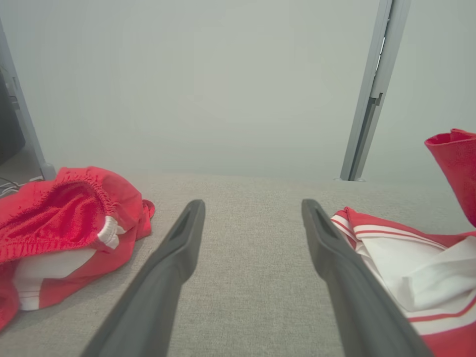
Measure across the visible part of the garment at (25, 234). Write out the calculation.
Physical span ≈ 10.5 cm
Edges: (5, 197), (61, 300)
Span in the image = √((61 − 5)² + (300 − 197)²) = 117 px
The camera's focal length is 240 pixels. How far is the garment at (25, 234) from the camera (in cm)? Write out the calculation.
Depth = focal length × physical span / span in the image = 240 × 10.5 / 117 = 21.5 cm
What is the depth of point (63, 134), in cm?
71.2
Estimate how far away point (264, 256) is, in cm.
26.6
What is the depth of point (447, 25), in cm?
56.8
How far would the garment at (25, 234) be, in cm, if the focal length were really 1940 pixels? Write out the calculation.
Depth = focal length × physical span / span in the image = 1940 × 10.5 / 117 = 174.1 cm
